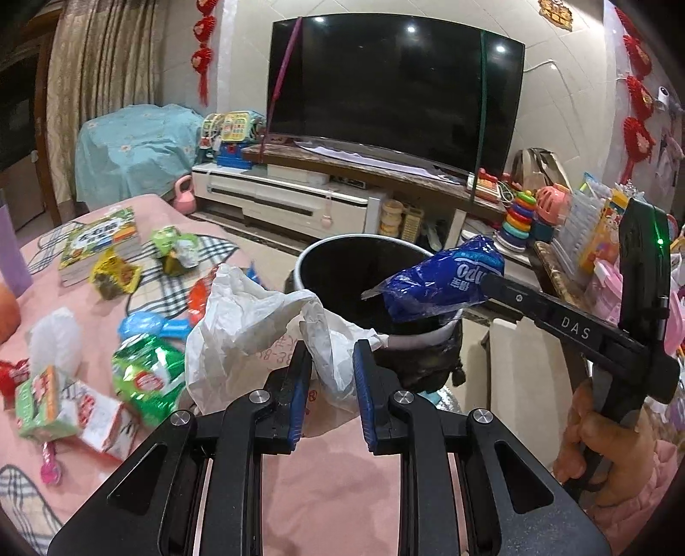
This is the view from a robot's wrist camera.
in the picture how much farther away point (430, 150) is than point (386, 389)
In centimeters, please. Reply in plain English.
From the camera, point (430, 150) is more distant than point (386, 389) by 91.1 cm.
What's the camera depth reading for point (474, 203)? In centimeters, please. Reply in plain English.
The z-distance from the camera to point (474, 203) is 87.9 cm.
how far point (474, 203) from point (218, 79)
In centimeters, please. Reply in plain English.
The Euclidean distance from point (474, 203) to point (218, 79) measures 173.4 cm.
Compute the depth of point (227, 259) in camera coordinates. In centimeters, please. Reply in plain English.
The camera sees point (227, 259) at a depth of 34.2 cm.
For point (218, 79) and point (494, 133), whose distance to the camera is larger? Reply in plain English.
As for point (218, 79) and point (494, 133), the farther away is point (218, 79).
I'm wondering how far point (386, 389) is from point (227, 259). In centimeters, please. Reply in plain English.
From point (227, 259) to point (386, 389) it is 31.2 cm.
